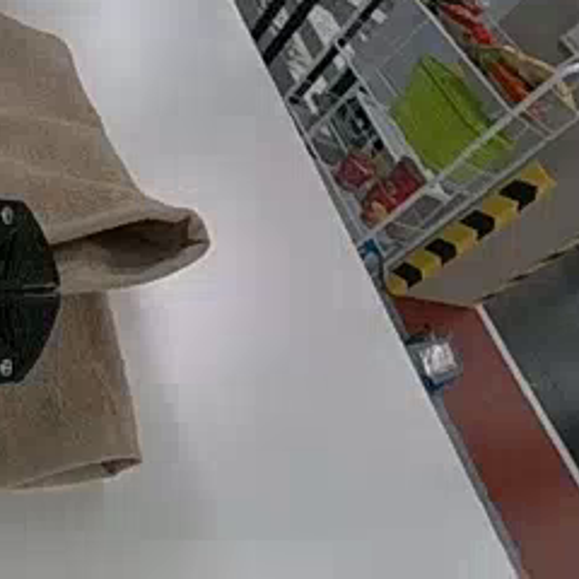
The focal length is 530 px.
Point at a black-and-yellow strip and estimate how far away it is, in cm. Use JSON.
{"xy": [529, 186], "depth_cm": 198.1}
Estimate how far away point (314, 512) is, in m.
0.38
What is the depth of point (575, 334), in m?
3.77
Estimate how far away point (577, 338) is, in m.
3.71
